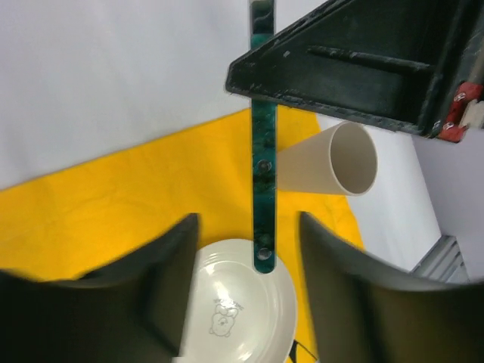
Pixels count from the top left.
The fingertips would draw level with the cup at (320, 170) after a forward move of 0.144 meters.
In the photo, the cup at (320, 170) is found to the right of the gripper.
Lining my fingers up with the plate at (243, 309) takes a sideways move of 0.005 meters to the left.
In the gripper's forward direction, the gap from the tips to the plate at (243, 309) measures 0.038 meters.
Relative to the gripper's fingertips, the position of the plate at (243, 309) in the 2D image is lower.
